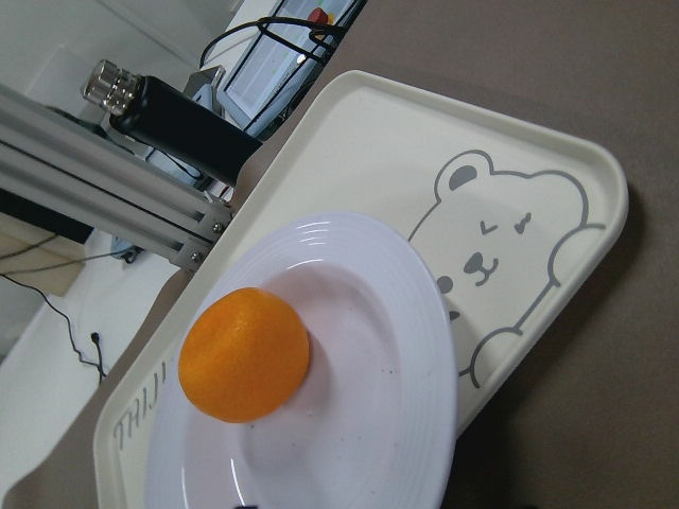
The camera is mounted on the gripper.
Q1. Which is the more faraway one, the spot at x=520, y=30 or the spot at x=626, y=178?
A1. Probably the spot at x=520, y=30.

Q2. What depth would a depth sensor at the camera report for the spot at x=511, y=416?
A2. Looks like 20.5 cm.

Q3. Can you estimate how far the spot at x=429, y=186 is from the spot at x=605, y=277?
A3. I'd say 11.4 cm.

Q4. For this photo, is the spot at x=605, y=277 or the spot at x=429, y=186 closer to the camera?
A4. It's the spot at x=605, y=277.

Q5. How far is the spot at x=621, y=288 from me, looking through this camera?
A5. Somewhere near 19.6 cm.

